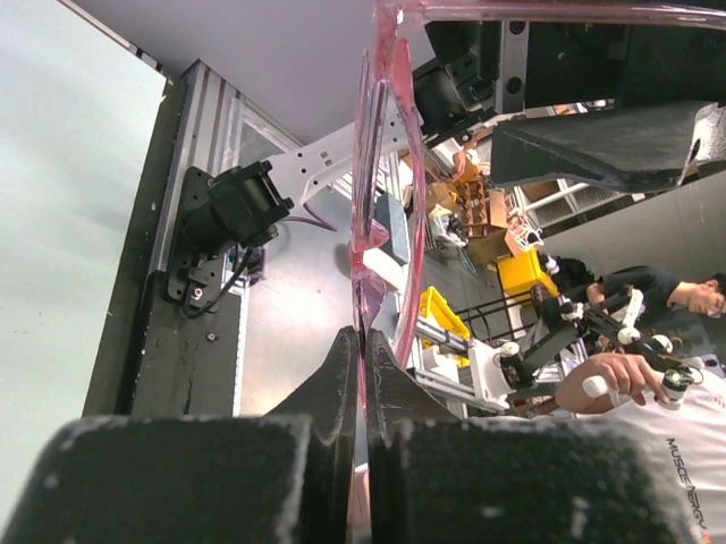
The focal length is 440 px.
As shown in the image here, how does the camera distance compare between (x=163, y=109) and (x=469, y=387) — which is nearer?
(x=163, y=109)

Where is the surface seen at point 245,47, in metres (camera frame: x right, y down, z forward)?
(-0.184, -0.347, 0.667)

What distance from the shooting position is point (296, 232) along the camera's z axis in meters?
0.737

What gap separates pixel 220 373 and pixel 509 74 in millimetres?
458

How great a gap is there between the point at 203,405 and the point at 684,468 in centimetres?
82.1

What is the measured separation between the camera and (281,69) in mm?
709

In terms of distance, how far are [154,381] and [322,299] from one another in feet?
1.050

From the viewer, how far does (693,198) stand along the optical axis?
386.0 cm

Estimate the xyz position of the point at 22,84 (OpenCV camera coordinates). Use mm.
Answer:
(-361, -200, 460)

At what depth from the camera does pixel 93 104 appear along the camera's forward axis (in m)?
0.519

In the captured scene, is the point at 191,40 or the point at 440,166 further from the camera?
the point at 440,166

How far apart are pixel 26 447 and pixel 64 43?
1.474ft

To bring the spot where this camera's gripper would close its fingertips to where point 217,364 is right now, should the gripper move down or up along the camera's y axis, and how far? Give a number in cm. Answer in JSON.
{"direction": "down", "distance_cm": 8.8}

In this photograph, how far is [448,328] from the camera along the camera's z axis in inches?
101.37

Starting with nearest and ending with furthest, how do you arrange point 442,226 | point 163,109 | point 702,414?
point 163,109
point 702,414
point 442,226

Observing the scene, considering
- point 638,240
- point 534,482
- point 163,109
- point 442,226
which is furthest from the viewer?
point 638,240

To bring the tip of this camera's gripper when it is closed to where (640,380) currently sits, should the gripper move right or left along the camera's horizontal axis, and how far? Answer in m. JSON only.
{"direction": "right", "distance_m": 0.526}

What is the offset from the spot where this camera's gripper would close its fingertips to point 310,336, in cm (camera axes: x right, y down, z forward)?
(-8.5, 7.5, 52.8)

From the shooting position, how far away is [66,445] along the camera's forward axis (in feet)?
0.108

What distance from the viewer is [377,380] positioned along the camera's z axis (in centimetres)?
9.6

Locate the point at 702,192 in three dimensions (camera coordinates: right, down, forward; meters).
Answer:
(2.924, -0.727, 3.819)

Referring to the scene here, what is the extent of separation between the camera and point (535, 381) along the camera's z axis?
1048 mm

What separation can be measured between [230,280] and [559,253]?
4457mm

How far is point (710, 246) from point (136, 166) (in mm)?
4728

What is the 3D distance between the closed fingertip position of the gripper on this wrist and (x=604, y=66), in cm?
14.4

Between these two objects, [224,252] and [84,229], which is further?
[224,252]

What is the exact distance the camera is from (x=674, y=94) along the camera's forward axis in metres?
0.167
